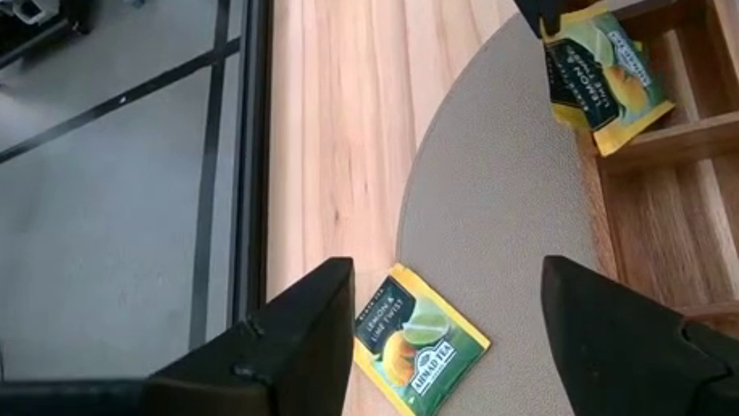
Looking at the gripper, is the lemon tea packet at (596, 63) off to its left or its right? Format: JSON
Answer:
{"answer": "right"}
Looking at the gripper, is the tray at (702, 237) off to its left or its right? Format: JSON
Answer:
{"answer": "right"}
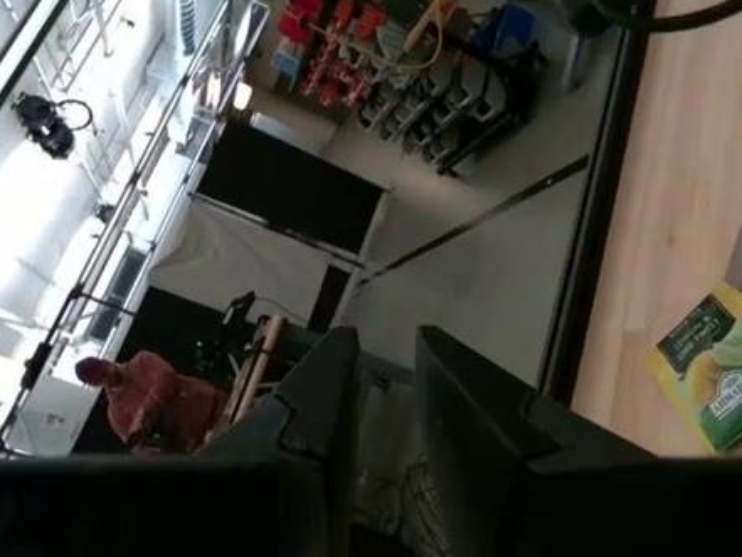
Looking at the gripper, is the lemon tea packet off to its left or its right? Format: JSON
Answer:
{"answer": "right"}
